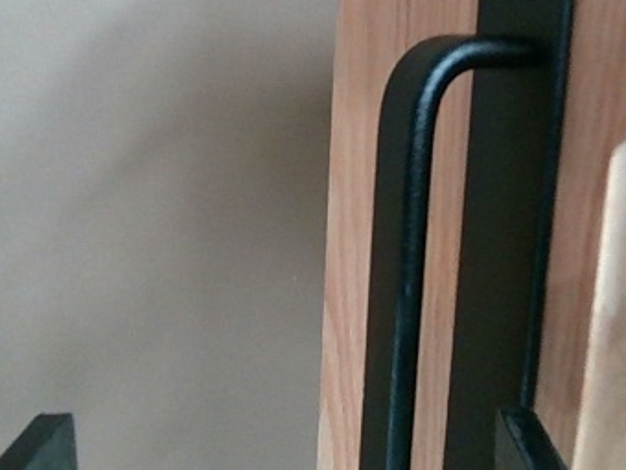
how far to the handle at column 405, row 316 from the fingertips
3.3 cm.
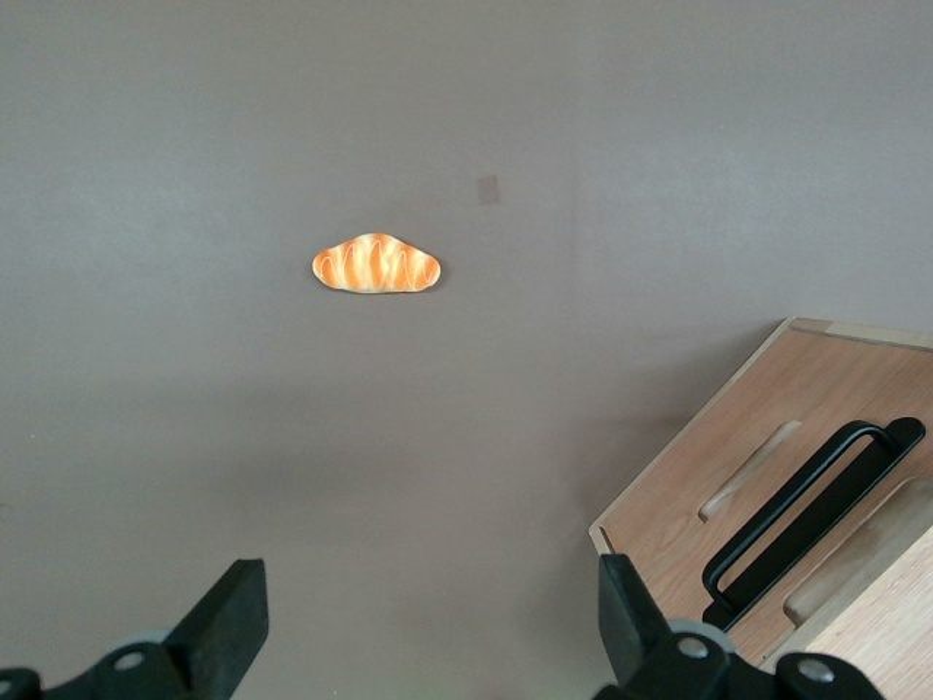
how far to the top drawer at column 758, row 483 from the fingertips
39.8 cm.
